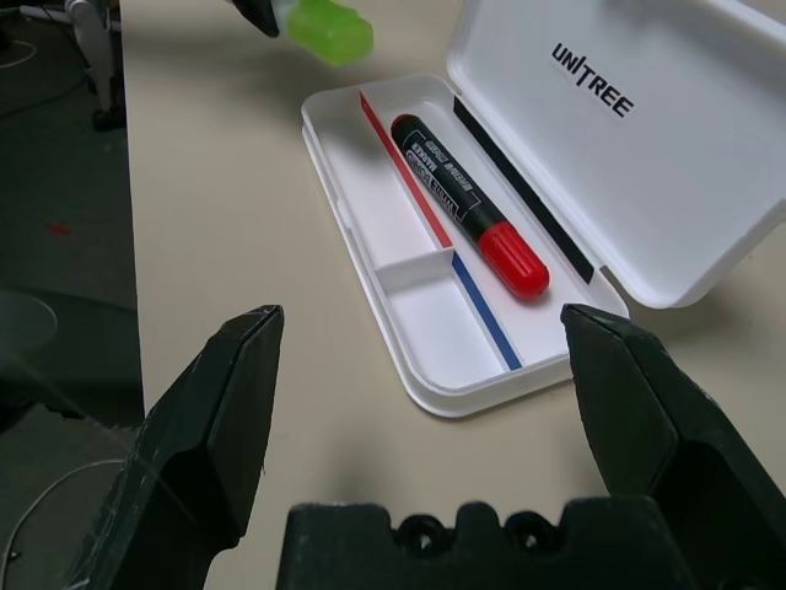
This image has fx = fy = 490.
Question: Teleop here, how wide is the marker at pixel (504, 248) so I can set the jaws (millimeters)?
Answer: 18 mm, roughly.

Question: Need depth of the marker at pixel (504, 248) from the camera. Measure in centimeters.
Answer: It's about 19.6 cm away.

